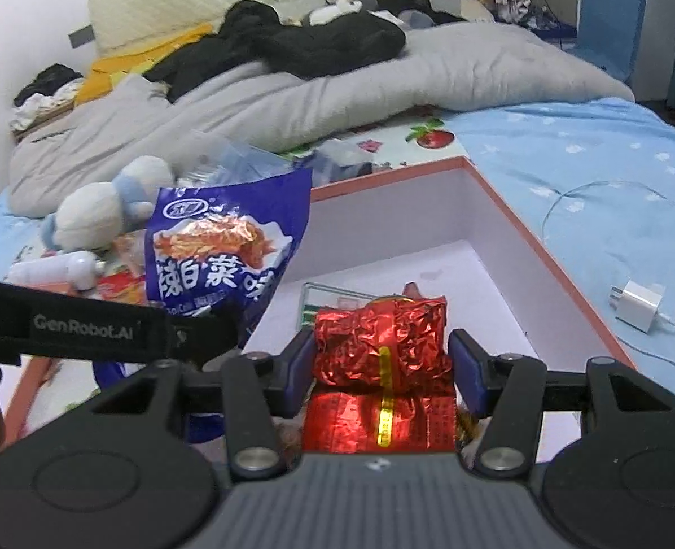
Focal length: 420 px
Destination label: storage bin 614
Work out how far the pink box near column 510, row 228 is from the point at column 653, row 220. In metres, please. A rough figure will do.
About 0.29 m apart.
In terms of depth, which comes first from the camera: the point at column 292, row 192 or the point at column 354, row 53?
The point at column 292, row 192, I think.
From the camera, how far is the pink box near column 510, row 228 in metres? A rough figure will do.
The pink box near column 510, row 228 sits about 0.35 m away.
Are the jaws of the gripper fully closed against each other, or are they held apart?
Held apart, around an object
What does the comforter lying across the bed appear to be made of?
It appears to be made of soft, padded fabric.
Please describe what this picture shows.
A black gripper holds a shiny red package above an open box on a bed, with a blue snack packet, a stuffed toy, a white charger and a grey comforter nearby.
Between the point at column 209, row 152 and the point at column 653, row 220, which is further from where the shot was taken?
The point at column 209, row 152 is farther.
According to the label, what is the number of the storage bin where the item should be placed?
Bin 614
